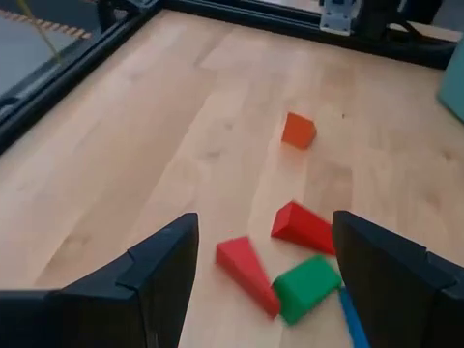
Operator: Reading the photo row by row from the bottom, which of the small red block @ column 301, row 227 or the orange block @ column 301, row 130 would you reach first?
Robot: The small red block
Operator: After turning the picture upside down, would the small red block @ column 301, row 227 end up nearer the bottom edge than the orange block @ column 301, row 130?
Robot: No
